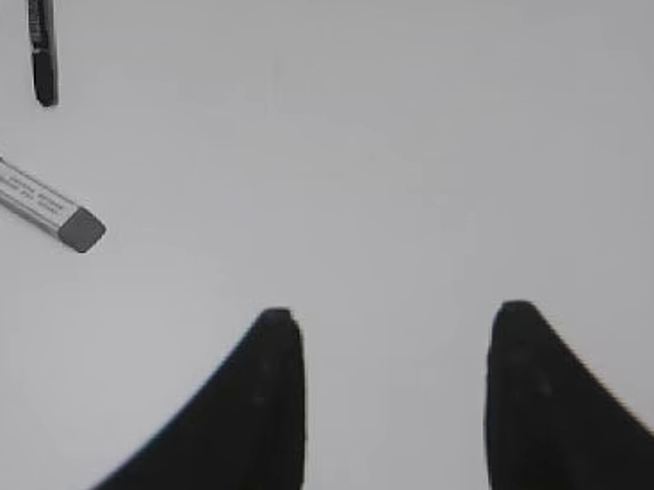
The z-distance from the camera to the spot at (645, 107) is 395 millimeters.
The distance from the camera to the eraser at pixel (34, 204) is 368 millimeters.
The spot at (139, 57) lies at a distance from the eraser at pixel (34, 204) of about 92 millimeters.
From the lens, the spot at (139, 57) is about 418 millimeters away.
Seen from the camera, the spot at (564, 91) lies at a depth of 401 millimeters.
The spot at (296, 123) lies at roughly 396 millimeters from the camera.
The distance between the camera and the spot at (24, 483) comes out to 324 millimeters.
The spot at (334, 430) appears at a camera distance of 327 millimeters.
